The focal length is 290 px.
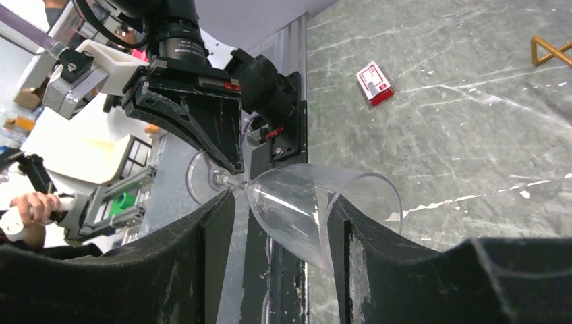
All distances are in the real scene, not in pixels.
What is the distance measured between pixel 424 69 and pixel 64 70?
1.366 feet

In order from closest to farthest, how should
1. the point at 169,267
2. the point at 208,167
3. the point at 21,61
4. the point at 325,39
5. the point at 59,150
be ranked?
1. the point at 169,267
2. the point at 208,167
3. the point at 325,39
4. the point at 59,150
5. the point at 21,61

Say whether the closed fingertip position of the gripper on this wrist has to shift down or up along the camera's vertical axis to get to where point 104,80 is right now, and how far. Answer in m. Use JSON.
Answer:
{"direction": "up", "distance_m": 0.084}

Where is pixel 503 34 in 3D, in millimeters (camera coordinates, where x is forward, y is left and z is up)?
(367, -269, 160)

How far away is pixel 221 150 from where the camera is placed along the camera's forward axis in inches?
11.47

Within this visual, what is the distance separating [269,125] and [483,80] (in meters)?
0.339

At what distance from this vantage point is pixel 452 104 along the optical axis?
0.367m

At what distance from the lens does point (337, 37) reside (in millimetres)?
577

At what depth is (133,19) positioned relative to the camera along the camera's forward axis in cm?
28.6

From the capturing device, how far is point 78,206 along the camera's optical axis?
0.887m

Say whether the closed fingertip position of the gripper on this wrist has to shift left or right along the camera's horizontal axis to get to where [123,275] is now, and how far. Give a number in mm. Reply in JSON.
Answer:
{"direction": "left", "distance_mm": 23}

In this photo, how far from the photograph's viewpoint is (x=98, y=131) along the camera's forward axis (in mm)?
2469

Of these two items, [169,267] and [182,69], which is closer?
[169,267]

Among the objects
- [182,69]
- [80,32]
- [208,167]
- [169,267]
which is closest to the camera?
[169,267]

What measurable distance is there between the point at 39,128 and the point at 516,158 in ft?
9.478

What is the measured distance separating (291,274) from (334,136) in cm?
21.7

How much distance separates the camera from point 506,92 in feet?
1.095

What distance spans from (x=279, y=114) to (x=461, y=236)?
0.336 m

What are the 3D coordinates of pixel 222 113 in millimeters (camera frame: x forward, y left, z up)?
(301, 71, 48)

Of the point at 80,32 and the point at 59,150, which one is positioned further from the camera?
the point at 59,150

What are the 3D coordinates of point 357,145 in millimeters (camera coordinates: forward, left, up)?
(431, -97, 22)

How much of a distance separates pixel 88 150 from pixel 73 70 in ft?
8.569

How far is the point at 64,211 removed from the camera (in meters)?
0.857

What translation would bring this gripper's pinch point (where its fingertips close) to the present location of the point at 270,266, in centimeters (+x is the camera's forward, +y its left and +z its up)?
(27.2, 2.5, -13.4)

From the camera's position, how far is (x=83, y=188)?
228.7 centimetres

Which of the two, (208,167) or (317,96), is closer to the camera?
(208,167)

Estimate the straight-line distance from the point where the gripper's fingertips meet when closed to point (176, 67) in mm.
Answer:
175
